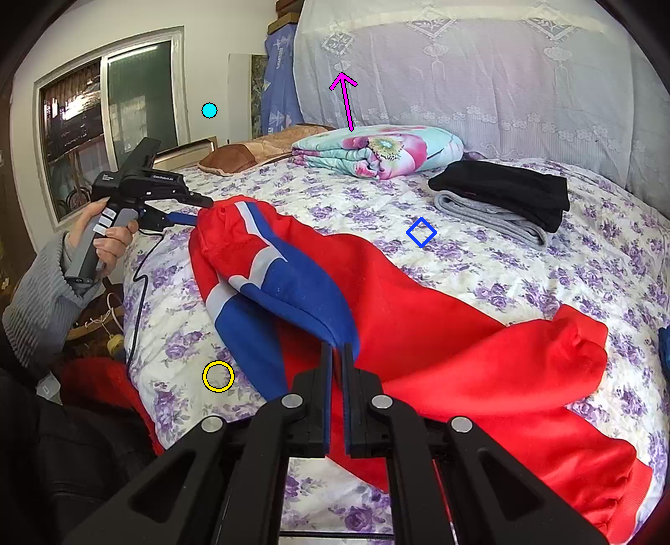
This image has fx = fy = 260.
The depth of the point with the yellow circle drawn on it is 7.1 in.
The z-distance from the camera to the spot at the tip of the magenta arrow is 34.1 in.
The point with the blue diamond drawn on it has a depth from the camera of 15.1 in.
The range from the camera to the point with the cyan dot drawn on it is 52.2 in.
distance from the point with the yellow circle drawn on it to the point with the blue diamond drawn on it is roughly 13.4 in
